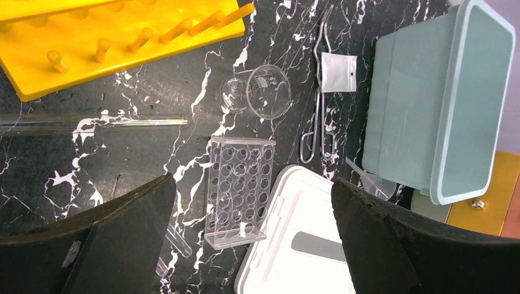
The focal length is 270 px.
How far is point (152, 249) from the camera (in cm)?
11.7
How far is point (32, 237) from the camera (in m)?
0.062
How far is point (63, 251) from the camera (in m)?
0.063
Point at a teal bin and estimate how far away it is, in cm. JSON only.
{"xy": [444, 57], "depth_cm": 36.0}
